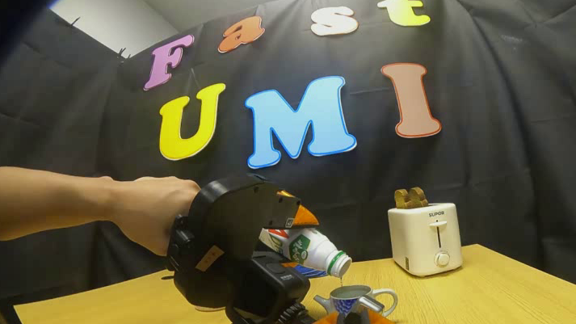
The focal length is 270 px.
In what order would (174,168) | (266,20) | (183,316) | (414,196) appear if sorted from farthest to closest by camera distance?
1. (266,20)
2. (174,168)
3. (414,196)
4. (183,316)

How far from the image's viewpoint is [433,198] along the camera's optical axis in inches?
26.28

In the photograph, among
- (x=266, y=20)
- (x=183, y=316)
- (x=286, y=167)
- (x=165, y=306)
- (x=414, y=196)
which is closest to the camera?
(x=183, y=316)

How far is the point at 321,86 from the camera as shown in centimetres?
84.1

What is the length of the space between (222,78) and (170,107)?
24.3cm

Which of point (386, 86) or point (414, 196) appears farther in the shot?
point (386, 86)

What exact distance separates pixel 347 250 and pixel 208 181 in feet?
1.693

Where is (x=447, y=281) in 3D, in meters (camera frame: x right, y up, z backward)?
(0.284, -0.241, -0.348)

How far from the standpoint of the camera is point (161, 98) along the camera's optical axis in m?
1.009

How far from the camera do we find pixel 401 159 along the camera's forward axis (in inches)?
28.25

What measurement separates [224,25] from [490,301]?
1.507 m

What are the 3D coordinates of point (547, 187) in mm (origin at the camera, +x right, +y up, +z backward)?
(655, -36, -403)

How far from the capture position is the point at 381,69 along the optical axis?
814 millimetres

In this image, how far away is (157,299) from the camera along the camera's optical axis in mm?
477

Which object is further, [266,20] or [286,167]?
[266,20]

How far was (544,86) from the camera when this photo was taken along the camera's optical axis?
0.433m

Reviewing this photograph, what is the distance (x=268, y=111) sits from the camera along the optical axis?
854 mm

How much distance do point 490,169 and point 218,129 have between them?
0.900 metres

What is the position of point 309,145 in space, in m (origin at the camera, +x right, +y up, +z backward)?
(0.065, 0.059, -0.783)

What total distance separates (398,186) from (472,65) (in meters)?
0.579

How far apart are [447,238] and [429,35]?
89.9 centimetres

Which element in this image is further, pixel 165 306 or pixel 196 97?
pixel 196 97

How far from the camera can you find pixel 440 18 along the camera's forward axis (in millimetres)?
803
